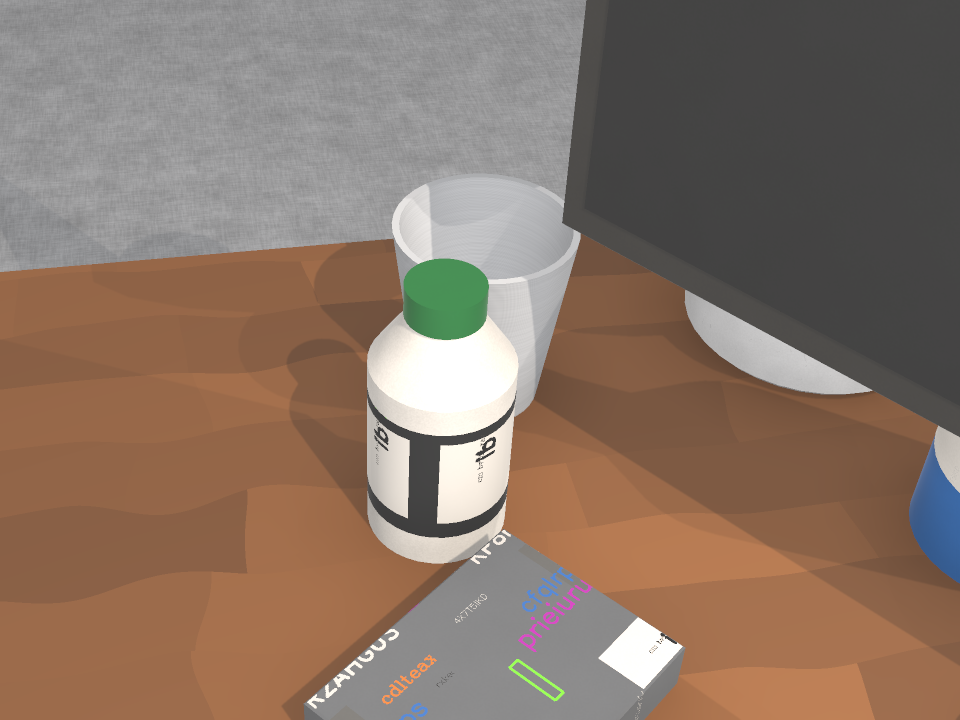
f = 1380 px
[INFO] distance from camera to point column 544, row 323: 22 inches
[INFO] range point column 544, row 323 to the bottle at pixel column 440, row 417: 4 inches
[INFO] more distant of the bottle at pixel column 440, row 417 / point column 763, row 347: point column 763, row 347
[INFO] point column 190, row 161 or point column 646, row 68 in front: point column 646, row 68
